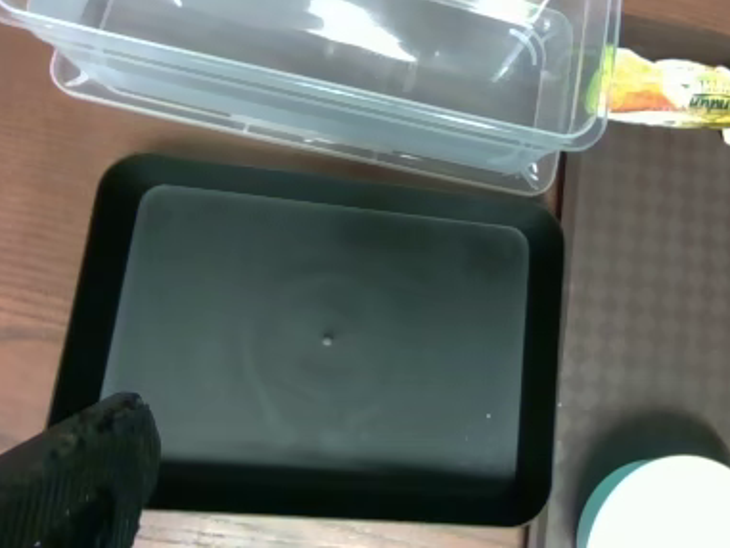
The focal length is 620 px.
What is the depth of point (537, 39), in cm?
44.1
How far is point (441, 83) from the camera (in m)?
0.429
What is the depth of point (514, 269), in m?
0.410
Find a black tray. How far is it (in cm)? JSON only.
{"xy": [319, 311], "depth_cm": 38.3}
